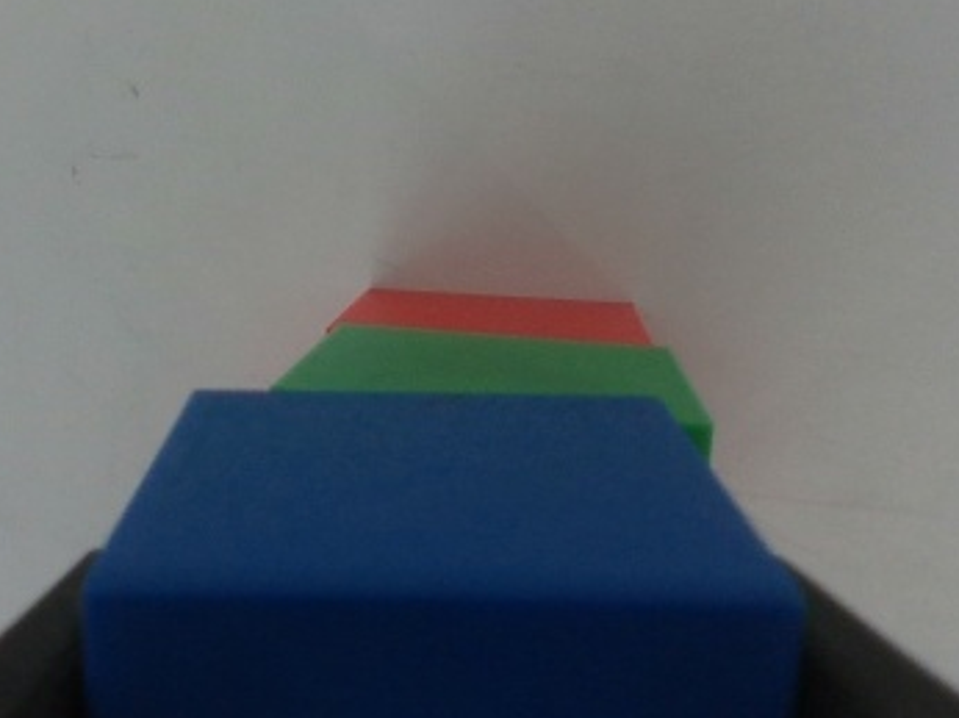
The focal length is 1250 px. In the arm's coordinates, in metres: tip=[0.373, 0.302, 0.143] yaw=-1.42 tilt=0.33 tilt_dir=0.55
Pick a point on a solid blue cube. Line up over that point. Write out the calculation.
Solid blue cube: at (444, 602)
Going straight down, the gripper lands at: (413, 655)
Offset right in the image ≈ 0.005 m
Offset up in the image ≈ 0.012 m
Image right, in the arm's axes = (cos(yaw), sin(yaw)) = (cos(-1.42), sin(-1.42)) = (0.150, -0.989)
Image up, in the arm's axes = (-sin(yaw), cos(yaw)) = (0.989, 0.150)
Move = offset right · image right + offset up · image up = 0.005 · (0.150, -0.989) + 0.012 · (0.989, 0.150) = (0.013, -0.003) m
Goal = tip + move = (0.373, 0.302) + (0.013, -0.003) = (0.386, 0.299) m
Distance to move = √(0.013² + (-0.003)²) = 0.013 m
Lined up already (within 0.02 m)? 0.013 < 0.02, so yes
